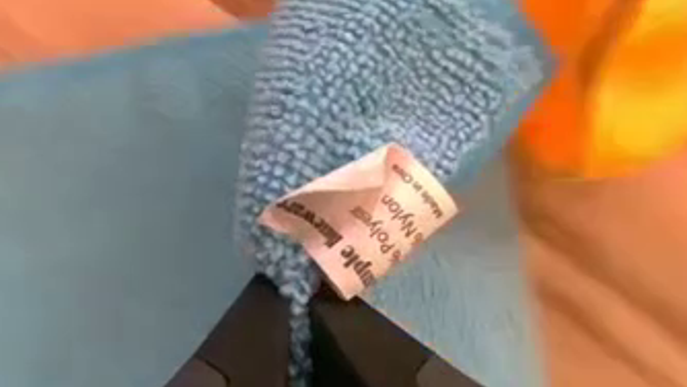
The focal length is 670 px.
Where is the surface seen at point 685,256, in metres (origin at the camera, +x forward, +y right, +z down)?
(0.200, 0.092, 0.017)

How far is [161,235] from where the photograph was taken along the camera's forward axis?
0.205 meters

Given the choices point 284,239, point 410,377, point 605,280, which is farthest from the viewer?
point 605,280

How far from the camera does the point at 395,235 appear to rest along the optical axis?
9.8cm

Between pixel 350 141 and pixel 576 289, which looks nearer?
pixel 350 141

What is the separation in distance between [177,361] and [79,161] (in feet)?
0.235

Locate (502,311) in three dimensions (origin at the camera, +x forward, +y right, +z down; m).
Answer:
(0.201, 0.044, 0.034)

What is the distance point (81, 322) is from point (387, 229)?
0.480 ft

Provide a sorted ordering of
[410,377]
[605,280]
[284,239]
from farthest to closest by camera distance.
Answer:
[605,280] → [284,239] → [410,377]

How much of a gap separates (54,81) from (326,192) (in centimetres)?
14.9

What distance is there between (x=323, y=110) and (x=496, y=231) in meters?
0.114

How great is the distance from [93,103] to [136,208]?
3.7cm

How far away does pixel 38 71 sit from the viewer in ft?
0.681

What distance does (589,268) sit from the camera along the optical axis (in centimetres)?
20.1

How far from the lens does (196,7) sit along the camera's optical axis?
20.6cm

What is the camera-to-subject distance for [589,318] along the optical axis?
0.201m

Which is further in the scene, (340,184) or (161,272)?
(161,272)

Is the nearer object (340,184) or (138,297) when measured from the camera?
(340,184)

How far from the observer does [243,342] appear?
0.077 m

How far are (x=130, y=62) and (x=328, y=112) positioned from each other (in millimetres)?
128

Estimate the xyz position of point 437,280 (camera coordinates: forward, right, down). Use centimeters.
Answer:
(20.1, 2.6, 2.5)

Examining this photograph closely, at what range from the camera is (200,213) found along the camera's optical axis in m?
0.205

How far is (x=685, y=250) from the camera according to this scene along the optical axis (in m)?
0.200
